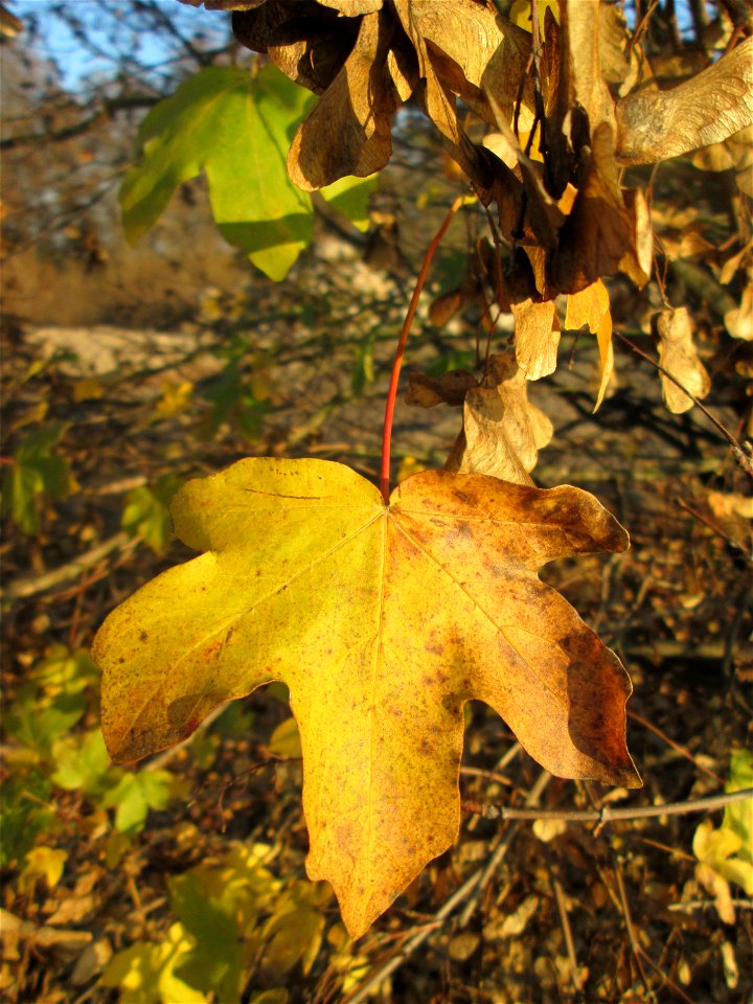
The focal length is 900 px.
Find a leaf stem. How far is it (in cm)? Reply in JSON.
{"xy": [403, 346], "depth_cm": 12.8}
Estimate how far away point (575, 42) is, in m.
0.099
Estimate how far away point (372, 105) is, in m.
0.109
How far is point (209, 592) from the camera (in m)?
0.118
